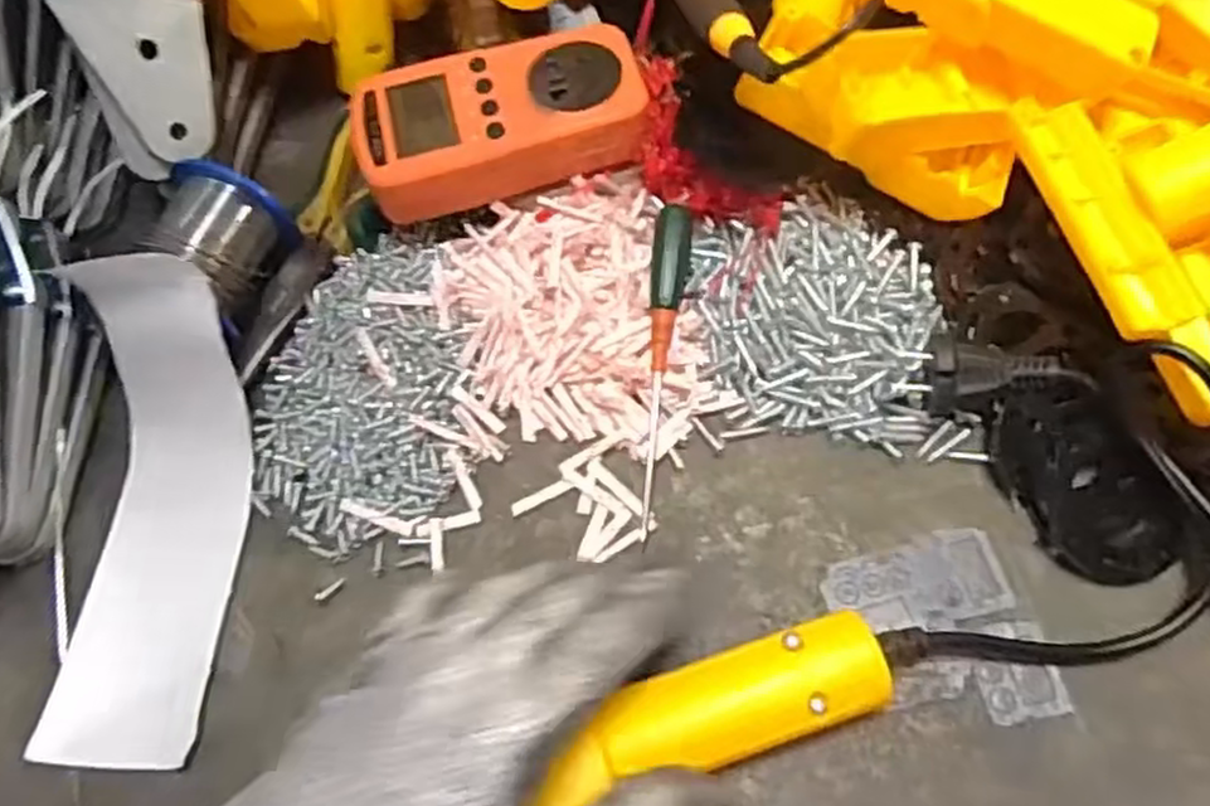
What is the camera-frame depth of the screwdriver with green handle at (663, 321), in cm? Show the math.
Edges: (672, 205), (644, 545)
Actual size across the line of sight ≈ 14.4 cm
Size in the image = √((672 − 644)² + (545 − 205)²) = 341 px
Focal length ≈ 900 px
Depth = focal length × actual size ÷ size in the image = 900 × 14.4 ÷ 341 = 38.0 cm
